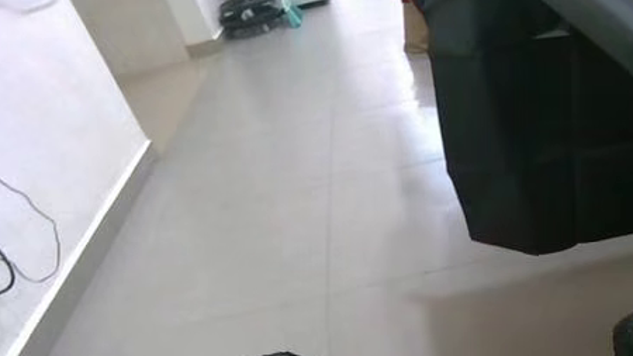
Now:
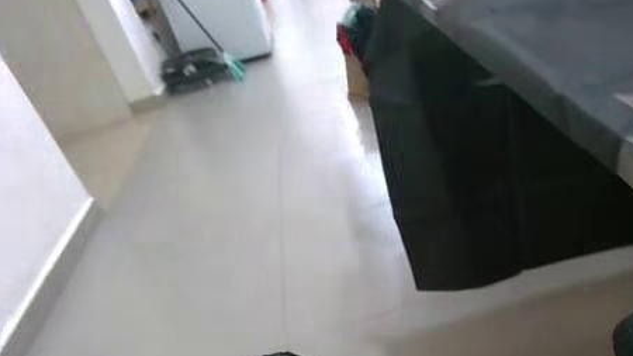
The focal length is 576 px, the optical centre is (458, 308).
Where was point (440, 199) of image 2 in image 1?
[494, 156]
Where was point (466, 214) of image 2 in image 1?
[519, 174]
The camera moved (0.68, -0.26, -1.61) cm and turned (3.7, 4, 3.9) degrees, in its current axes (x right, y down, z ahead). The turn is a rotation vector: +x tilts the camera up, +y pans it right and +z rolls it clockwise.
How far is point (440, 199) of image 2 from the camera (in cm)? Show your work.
Same point in image 1: (494, 156)
Lens distortion: small
With the camera's turn undone = (494, 156) rotated by (-3.7, -4, -3.9) degrees = (445, 195)
Disparity in x = 445 - 440 = 5 px, too small to triangulate
Estimated depth: about 91.7 cm
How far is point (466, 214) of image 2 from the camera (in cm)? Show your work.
Same point in image 1: (519, 174)
Lens distortion: small
With the camera's turn undone = (519, 174) rotated by (-3.7, -4, -3.9) degrees = (470, 211)
Disparity in x = 470 - 466 = 4 px, too small to triangulate
Estimated depth: about 94.4 cm
